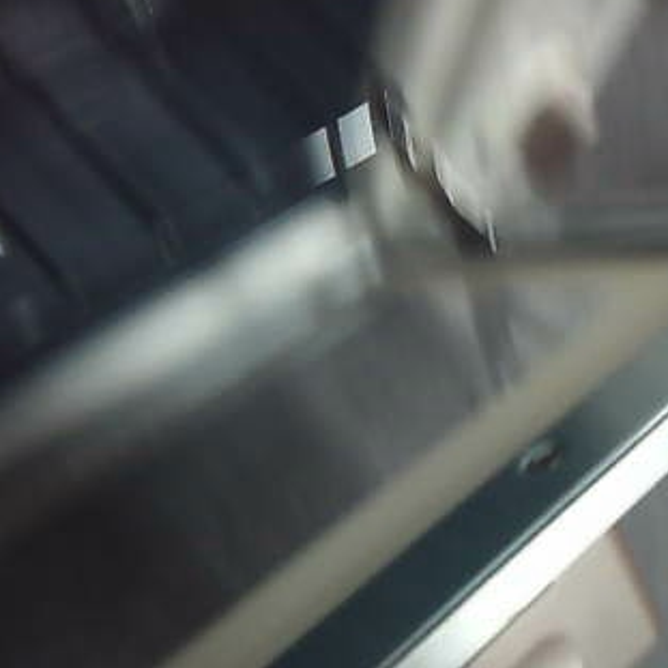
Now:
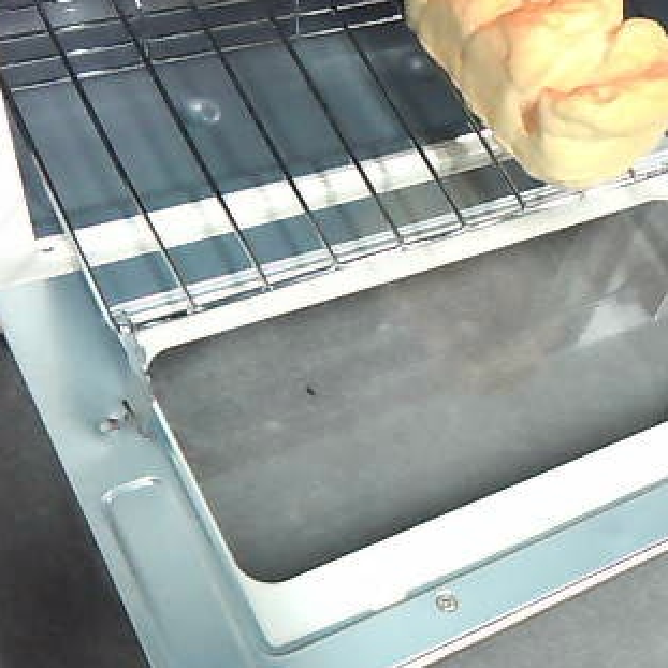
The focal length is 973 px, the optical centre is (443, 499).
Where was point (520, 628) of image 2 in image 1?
out of view
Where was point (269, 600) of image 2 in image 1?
out of view
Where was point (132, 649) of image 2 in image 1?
out of view
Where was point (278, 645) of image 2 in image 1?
out of view
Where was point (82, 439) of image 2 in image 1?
out of view
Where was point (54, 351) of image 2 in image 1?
out of view
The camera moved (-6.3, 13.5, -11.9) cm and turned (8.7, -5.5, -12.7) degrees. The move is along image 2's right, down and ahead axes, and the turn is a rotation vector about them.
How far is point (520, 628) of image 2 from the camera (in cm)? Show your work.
In image 1: out of view, so can't triangulate
Estimated depth ≈ 33.9 cm
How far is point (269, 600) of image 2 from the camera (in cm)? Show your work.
In image 1: out of view, so can't triangulate
Estimated depth ≈ 28.2 cm
